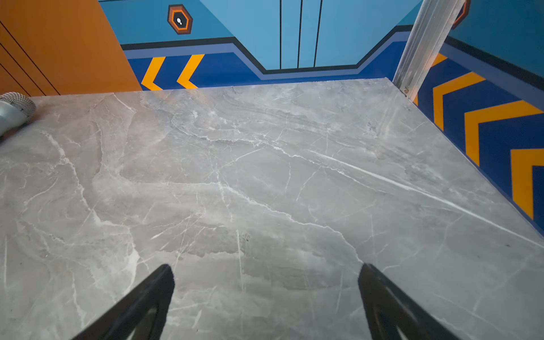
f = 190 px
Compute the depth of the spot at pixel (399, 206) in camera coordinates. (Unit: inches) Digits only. 7.9
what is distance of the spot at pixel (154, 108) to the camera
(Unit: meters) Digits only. 0.363
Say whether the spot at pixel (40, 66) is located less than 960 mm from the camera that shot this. Yes.
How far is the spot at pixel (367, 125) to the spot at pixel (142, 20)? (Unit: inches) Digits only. 17.3
